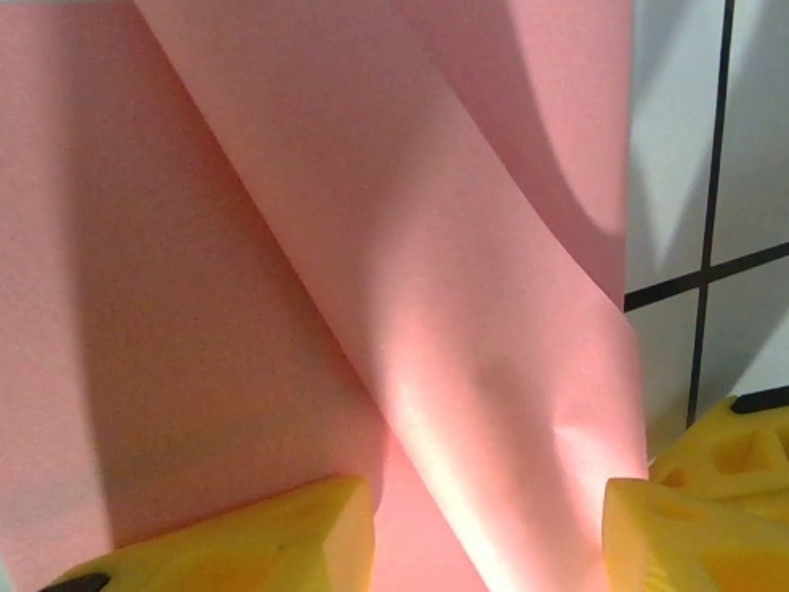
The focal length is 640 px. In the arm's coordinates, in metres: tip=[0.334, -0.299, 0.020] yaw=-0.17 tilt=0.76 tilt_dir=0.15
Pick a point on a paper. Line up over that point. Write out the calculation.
Paper: pixel (161, 377)
Going straight down, the gripper lands at: (470, 499)
Gap right in the image ≈ -0.038 m
Gap up in the image ≈ 0.027 m
Image right, in the arm's axes = (cos(yaw), sin(yaw)) = (cos(-0.17), sin(-0.17)) = (0.986, -0.169)
Image up, in the arm's axes = (-sin(yaw), cos(yaw)) = (0.169, 0.986)
Move = gap right × image right + gap up × image up = -0.038 × (0.986, -0.169) + 0.027 × (0.169, 0.986) = (-0.033, 0.033) m
Target = tip + move = (0.334, -0.299) + (-0.033, 0.033) = (0.301, -0.266) m
Distance to move = √((-0.033)² + 0.033²) = 0.047 m
Lined up already (within 0.02 m)? 0.047 ≥ 0.02, so no
